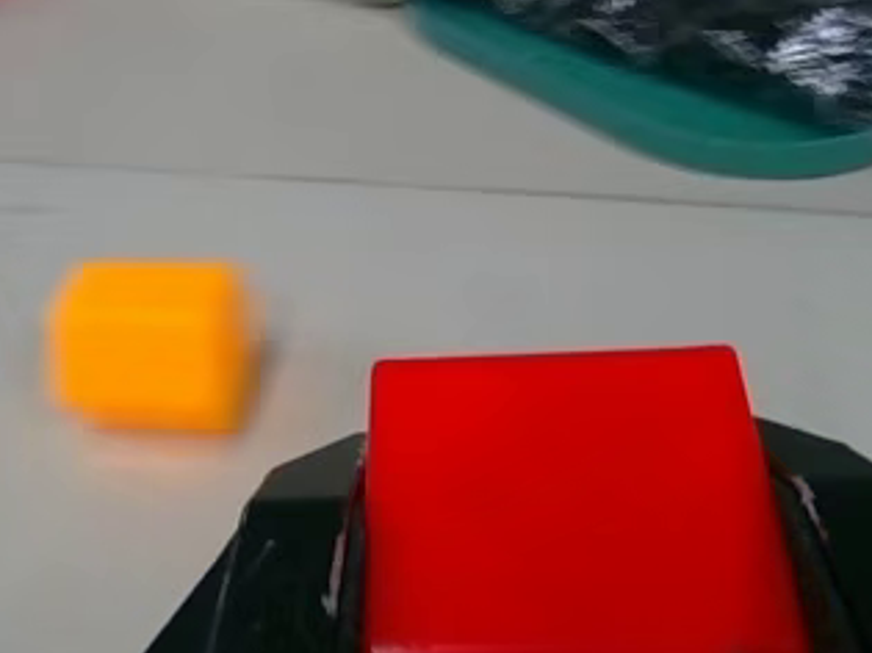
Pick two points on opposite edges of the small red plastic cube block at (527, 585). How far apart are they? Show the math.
Physical size ≈ 2.8 cm
Opposite edges: (366, 585), (793, 585)
Size in the image = 793 - 366 = 427 px
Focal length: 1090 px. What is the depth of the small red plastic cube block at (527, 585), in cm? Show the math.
Distance from the camera = focal length × physical size / size in the image = 1090 × 2.8 / 427 = 7.1 cm
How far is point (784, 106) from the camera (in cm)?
29.6
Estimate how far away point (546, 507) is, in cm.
7.6
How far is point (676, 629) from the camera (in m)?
0.070
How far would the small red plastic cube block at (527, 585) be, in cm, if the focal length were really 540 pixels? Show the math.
Distance from the camera = focal length × physical size / size in the image = 540 × 2.8 / 427 = 3.5 cm
